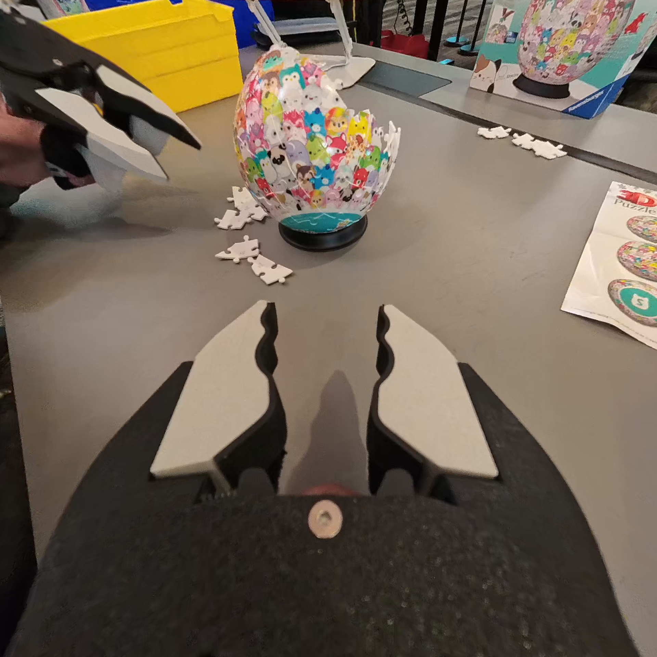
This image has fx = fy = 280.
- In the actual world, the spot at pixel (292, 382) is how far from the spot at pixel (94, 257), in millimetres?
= 251
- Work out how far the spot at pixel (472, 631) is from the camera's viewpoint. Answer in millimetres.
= 38
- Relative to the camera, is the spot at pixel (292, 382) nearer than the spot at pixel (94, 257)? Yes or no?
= Yes
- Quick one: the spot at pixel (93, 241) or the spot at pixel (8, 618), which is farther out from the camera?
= spot at pixel (93, 241)
